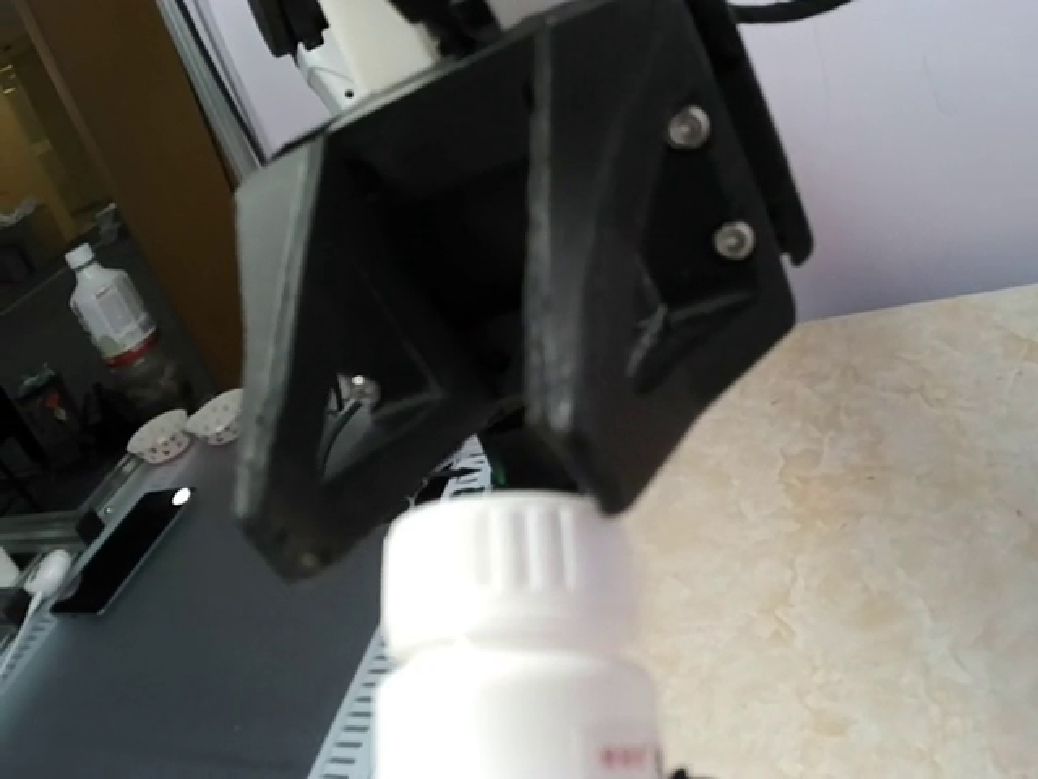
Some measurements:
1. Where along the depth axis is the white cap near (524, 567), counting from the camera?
About 3.3 in
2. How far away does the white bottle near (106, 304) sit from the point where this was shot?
About 32.1 in
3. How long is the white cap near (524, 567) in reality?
About 1.1 in
